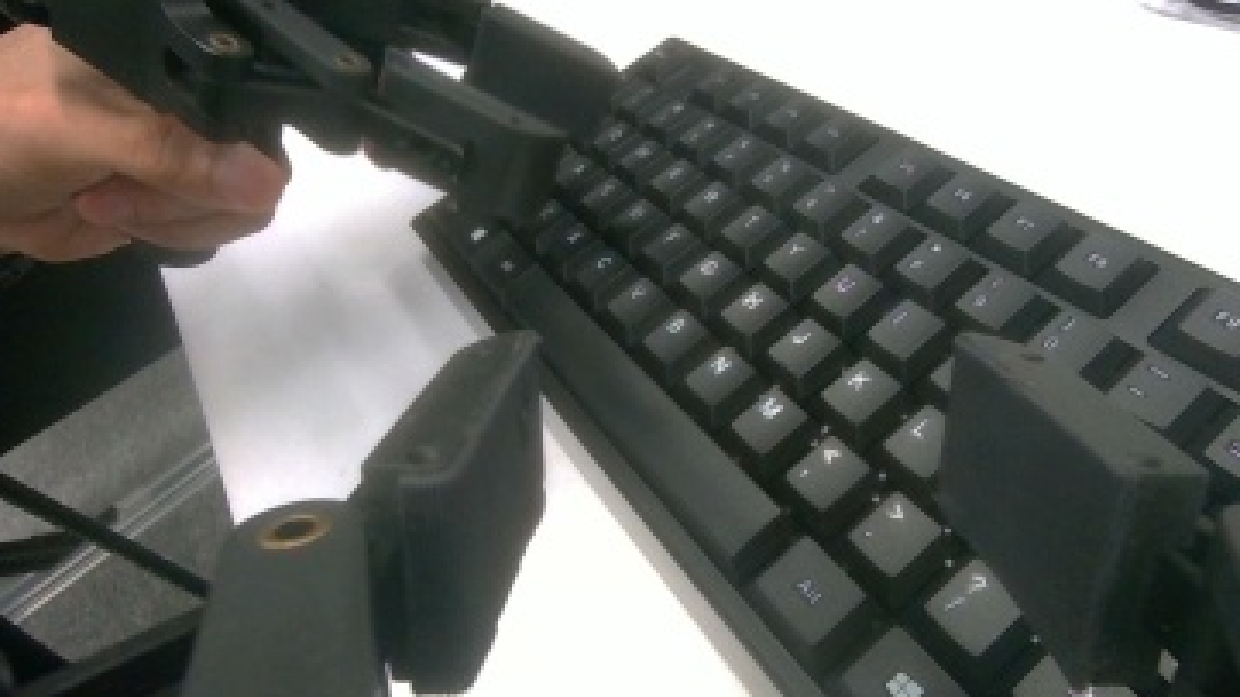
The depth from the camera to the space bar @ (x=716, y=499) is 0.162m.
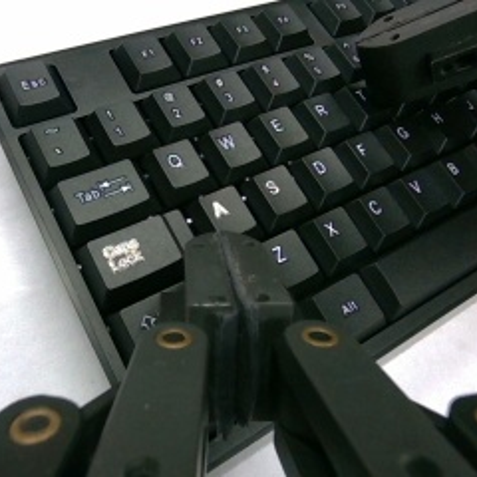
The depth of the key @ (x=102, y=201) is 0.116m.
